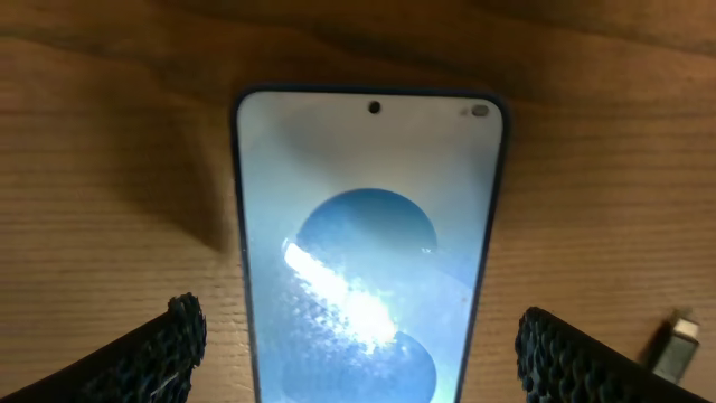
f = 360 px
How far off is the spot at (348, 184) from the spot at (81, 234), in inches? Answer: 3.3
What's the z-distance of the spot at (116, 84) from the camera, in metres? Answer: 0.096
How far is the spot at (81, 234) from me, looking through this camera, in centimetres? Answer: 10.9
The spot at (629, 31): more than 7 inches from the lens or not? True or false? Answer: false
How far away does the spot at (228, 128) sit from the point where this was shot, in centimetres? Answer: 10.2
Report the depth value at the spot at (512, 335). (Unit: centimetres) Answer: 13.9
